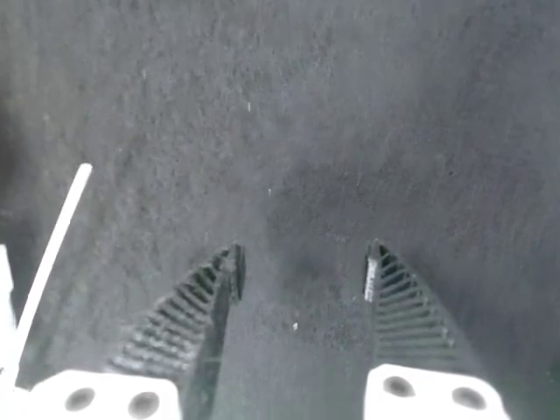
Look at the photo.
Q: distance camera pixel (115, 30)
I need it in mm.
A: Roughly 142 millimeters from the viewpoint.
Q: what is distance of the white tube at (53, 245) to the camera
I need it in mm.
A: Roughly 148 millimeters from the viewpoint.
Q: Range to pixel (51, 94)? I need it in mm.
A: Looks like 145 millimeters.
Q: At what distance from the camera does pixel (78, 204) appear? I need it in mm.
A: Close to 147 millimeters.
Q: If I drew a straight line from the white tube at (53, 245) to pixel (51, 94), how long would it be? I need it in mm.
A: Close to 55 millimeters.
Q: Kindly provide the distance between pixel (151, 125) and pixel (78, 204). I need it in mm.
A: 40 millimeters or so.
